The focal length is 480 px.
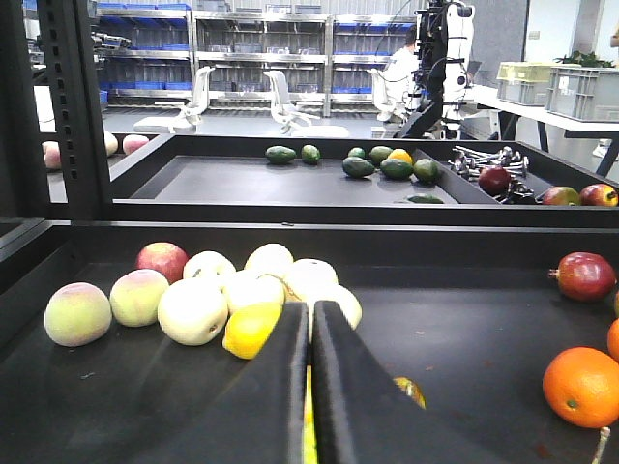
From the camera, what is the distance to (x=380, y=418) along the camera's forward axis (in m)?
0.07

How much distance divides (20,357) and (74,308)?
0.09m

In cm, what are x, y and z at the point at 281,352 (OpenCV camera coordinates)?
(-0.5, 2.5, 8.9)

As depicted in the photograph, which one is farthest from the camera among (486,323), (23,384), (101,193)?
(101,193)

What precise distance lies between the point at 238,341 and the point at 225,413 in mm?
509

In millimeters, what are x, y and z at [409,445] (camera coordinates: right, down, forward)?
(13, 29, 61)

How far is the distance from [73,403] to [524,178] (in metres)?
1.29

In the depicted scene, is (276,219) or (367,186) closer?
(276,219)

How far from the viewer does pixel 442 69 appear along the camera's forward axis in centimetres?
232.3

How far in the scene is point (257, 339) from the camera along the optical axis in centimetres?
55.9

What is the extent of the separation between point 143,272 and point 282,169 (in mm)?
822

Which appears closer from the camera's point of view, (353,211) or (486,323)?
(486,323)

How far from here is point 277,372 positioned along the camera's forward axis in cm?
8.2

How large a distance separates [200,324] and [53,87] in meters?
0.47

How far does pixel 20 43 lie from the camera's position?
807 millimetres

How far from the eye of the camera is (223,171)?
1.40 metres

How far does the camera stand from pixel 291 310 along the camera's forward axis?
0.371 ft

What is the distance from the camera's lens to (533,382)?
1.835ft

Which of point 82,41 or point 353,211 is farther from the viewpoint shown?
point 353,211

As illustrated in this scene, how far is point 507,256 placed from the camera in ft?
2.76

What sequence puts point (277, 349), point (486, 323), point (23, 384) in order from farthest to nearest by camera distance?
point (486, 323) → point (23, 384) → point (277, 349)

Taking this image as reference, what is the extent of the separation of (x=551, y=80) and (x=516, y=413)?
2.27 meters

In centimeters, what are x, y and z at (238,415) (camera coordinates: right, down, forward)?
(-1.0, 2.9, 6.9)
